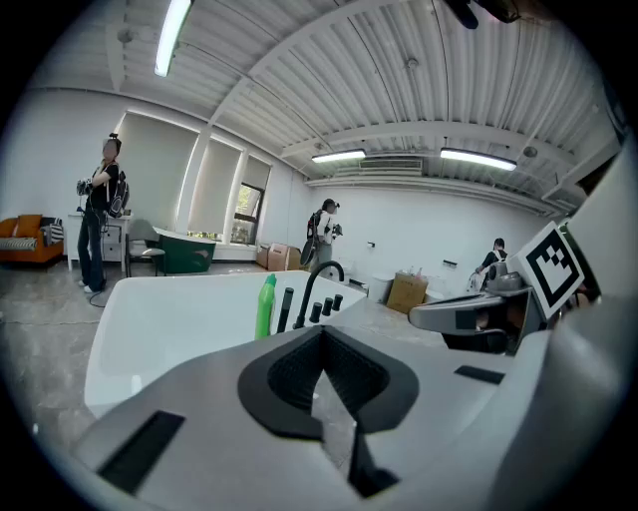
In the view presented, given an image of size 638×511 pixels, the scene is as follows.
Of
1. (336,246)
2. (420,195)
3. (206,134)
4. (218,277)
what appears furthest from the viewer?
(336,246)

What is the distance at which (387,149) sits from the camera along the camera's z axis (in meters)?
2.32

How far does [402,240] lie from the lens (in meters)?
2.96

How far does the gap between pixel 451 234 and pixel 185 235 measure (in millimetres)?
5094

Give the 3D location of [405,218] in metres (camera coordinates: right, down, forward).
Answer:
(1.869, -0.792, 2.932)

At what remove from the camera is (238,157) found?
2.69m

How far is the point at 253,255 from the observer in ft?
11.36

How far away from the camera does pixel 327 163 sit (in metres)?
3.33

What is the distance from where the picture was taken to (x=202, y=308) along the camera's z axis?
51.2 cm

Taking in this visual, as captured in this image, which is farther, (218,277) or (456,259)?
(456,259)

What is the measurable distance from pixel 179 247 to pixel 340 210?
3.48 m

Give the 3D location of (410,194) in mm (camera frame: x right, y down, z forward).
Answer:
(2010, -1331, 2867)

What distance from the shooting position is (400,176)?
259.6 cm

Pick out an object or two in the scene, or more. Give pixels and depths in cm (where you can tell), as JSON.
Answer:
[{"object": "dark green tub", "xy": [185, 251], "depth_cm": 182.4}, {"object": "orange sofa", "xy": [22, 239]}, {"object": "person", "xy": [98, 226]}]

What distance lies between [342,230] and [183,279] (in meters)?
3.46

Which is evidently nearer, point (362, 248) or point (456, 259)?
point (456, 259)

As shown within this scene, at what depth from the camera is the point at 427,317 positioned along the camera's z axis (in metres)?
0.14

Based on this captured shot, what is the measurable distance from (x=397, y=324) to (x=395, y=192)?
2755mm
